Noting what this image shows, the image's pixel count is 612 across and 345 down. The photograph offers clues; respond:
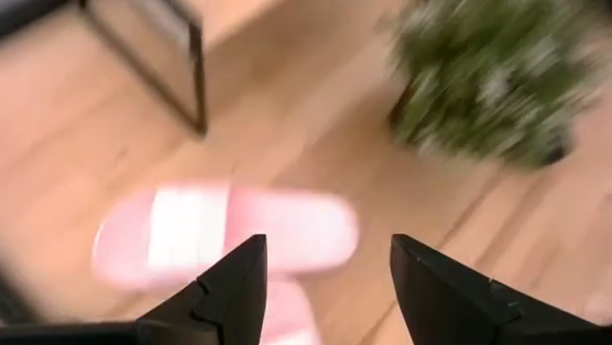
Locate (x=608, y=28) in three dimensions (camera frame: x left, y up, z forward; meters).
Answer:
(-0.504, 0.241, 0.612)

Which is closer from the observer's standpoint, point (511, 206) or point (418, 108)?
point (418, 108)

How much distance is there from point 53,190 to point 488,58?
39.2 cm

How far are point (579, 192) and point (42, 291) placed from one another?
631 millimetres

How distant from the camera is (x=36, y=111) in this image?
0.343m

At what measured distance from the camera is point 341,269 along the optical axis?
371 mm

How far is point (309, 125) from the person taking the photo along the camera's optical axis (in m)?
0.413

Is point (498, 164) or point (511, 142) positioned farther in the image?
point (498, 164)

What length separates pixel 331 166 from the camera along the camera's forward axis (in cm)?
40.4

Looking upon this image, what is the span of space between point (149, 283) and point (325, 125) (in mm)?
248

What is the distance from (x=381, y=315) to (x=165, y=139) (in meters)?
0.290

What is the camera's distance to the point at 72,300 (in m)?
0.306

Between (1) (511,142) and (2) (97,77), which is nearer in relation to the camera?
(1) (511,142)

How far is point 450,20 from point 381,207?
0.202 metres

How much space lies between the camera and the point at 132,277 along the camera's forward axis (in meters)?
0.300

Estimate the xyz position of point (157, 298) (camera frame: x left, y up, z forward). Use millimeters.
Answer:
(138, -117, 323)

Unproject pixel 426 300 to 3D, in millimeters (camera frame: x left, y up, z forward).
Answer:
(-28, -30, 82)

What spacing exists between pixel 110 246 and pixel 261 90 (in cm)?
22.6

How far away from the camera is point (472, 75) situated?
0.277m

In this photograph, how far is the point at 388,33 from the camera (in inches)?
18.85

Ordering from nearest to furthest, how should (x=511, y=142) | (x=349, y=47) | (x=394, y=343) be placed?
(x=511, y=142), (x=394, y=343), (x=349, y=47)

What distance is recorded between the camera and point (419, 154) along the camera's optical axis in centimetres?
43.9

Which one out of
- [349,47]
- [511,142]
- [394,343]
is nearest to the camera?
[511,142]
